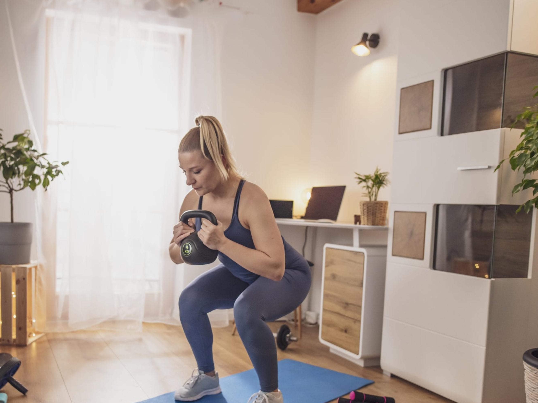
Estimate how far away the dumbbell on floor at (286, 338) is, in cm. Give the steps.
Endpoints: (282, 324), (295, 341)
Physical size ≈ 13.0 cm
Apparent size = √((295 − 282)² + (341 − 324)²) = 21 px
Focal length ≈ 530 px
Distance = focal length × physical size / apparent size = 530 × 13.0 / 21 = 328.1 cm
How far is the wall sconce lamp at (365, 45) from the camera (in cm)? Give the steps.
Endpoints: (376, 33), (358, 56)
Physical size ≈ 19.2 cm
Apparent size = √((376 − 358)² + (56 − 33)²) = 29 px
Distance = focal length × physical size / apparent size = 530 × 19.2 / 29 = 350.9 cm
